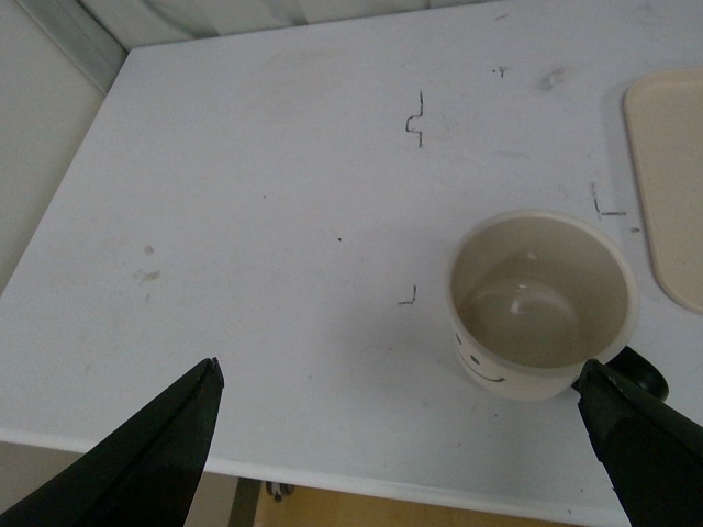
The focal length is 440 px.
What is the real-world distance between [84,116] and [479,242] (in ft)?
1.726

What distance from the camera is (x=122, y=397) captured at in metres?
0.342

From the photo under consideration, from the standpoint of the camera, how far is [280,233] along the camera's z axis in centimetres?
39.1

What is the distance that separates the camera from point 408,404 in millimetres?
295

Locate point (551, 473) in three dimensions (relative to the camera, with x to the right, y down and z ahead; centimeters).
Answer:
(11.9, 12.1, 25.7)

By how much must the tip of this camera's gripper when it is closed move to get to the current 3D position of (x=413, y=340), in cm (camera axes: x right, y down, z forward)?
(3.6, 3.0, 21.5)

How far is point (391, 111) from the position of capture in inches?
17.09

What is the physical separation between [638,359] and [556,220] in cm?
9.5

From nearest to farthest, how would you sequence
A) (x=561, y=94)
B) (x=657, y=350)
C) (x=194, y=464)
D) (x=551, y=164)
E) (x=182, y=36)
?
(x=194, y=464) → (x=657, y=350) → (x=551, y=164) → (x=561, y=94) → (x=182, y=36)

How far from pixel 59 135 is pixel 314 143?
12.46 inches

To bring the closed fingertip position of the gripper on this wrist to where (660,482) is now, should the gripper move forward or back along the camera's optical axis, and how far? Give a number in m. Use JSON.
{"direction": "back", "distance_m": 0.025}

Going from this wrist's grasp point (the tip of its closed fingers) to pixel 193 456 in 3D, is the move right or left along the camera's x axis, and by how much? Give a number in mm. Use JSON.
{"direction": "left", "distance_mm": 40}

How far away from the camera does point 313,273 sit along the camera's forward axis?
363 mm

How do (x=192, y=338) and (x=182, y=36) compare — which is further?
(x=182, y=36)

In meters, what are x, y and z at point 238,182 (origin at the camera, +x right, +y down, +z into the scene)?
(-0.111, -0.086, 0.433)

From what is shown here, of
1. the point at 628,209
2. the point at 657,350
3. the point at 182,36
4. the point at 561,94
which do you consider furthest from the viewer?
the point at 182,36

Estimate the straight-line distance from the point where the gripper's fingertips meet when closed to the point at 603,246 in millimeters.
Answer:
188

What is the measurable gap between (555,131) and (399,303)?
0.209 meters

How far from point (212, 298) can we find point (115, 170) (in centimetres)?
22.6

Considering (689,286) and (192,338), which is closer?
(689,286)

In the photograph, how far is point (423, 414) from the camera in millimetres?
290

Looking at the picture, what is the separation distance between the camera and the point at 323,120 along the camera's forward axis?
17.69 inches

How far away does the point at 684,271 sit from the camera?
0.980ft

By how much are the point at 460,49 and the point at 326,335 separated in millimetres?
333

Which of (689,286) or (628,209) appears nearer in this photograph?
(689,286)

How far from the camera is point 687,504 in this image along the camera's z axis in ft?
0.235

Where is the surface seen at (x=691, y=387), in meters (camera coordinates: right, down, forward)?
(0.208, 0.072, 0.266)
